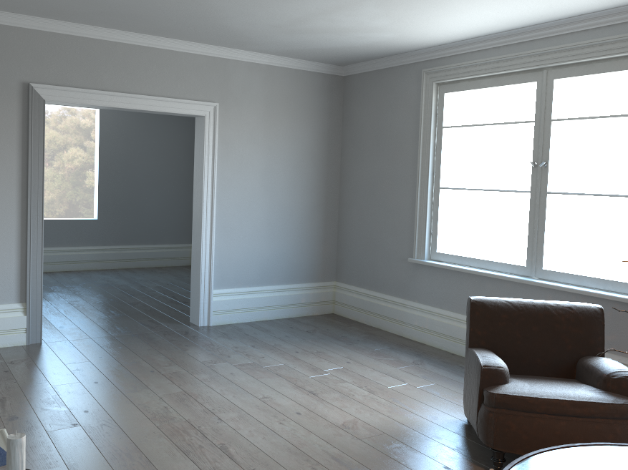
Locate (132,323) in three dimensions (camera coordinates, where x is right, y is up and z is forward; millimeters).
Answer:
(-1793, -878, 6289)

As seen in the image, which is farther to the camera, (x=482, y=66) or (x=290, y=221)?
(x=290, y=221)

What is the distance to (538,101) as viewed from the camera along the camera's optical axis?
16.3ft

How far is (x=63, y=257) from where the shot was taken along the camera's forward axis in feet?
30.7

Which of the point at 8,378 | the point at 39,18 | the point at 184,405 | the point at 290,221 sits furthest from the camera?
the point at 290,221

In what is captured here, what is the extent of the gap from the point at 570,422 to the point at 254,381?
2265 millimetres

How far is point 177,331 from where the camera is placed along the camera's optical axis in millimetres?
6049

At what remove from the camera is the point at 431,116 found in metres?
5.87

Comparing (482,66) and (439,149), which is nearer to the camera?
(482,66)

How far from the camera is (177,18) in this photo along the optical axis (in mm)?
5042

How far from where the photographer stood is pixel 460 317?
5625 mm

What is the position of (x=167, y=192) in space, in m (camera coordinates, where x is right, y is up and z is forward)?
(-2.36, 0.69, 10.19)

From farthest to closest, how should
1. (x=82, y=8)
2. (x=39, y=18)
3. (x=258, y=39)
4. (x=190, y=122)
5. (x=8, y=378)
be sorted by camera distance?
(x=190, y=122), (x=258, y=39), (x=39, y=18), (x=82, y=8), (x=8, y=378)

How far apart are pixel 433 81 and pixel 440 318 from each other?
2177 mm

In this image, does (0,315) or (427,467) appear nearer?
(427,467)

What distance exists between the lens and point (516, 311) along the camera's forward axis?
3.89 metres

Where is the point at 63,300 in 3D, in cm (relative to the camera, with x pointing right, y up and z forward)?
(-287, -75, 725)

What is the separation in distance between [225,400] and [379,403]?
103cm

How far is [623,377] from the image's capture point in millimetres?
3320

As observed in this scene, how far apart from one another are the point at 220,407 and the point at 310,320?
106 inches

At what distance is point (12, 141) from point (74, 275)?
4143mm

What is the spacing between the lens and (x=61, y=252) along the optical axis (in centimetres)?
934

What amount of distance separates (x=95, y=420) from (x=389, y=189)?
3662 millimetres
